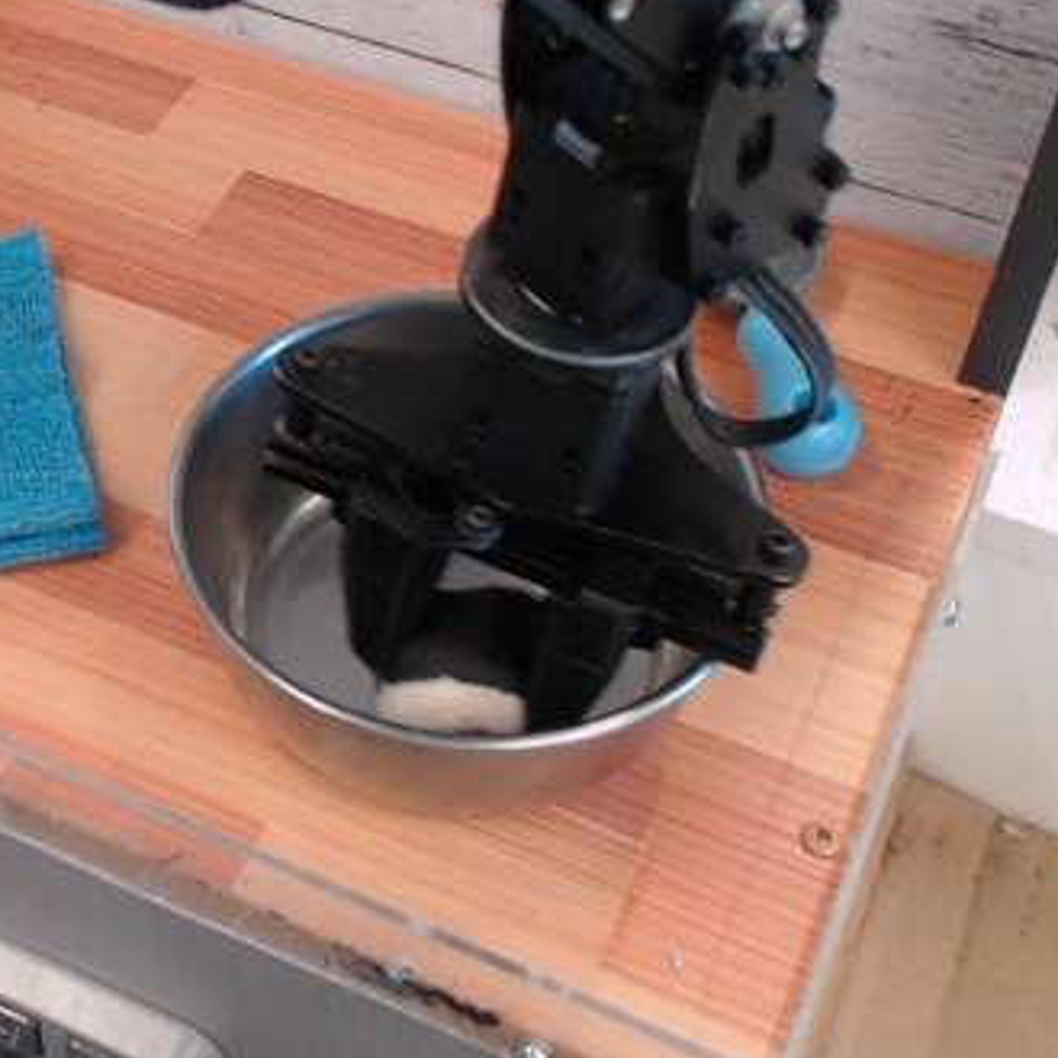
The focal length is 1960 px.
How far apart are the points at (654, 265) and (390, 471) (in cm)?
8.1
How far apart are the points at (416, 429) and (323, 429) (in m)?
0.028
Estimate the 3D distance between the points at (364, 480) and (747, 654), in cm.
7.7
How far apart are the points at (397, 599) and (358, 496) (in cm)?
2.5
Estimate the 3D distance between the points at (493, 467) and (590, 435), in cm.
2.2
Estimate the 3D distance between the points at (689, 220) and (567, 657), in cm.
10.9
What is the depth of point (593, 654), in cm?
36.4
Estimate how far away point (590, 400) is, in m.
0.328
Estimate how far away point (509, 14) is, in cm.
29.9
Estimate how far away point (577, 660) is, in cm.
36.7
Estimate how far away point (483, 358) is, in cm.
33.2
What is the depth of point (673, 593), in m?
0.361
